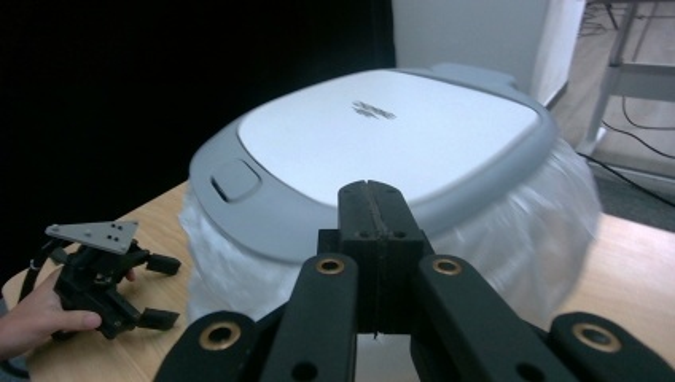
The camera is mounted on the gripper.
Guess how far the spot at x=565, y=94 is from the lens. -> Around 2111 mm.
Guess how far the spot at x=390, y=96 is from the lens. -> Around 238 mm.
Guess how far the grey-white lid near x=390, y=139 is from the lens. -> Around 191 mm.
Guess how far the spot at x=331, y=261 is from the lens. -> Around 74 mm.
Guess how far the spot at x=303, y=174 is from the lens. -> Around 176 mm.
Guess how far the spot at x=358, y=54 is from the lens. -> Around 1654 mm.
